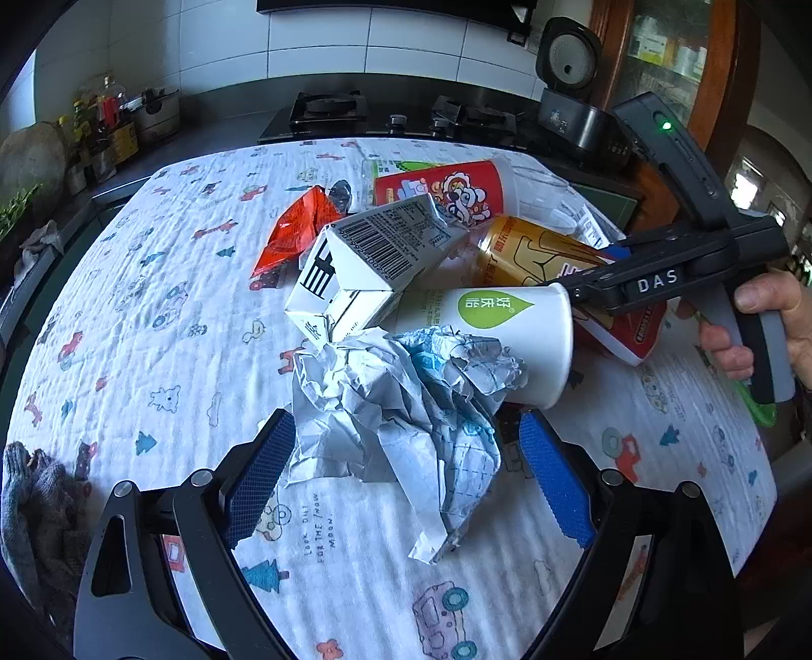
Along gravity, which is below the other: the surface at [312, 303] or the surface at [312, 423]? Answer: the surface at [312, 423]
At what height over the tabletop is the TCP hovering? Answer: 39 mm
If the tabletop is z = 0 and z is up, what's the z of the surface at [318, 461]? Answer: 26 mm
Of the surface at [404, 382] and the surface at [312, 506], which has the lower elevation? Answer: the surface at [312, 506]
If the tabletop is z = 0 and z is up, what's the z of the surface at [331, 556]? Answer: 0 mm
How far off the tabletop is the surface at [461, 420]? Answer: 43 mm
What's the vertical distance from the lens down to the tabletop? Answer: 159 mm
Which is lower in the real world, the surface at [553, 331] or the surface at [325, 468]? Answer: the surface at [325, 468]
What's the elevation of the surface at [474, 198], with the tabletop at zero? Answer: 58 mm
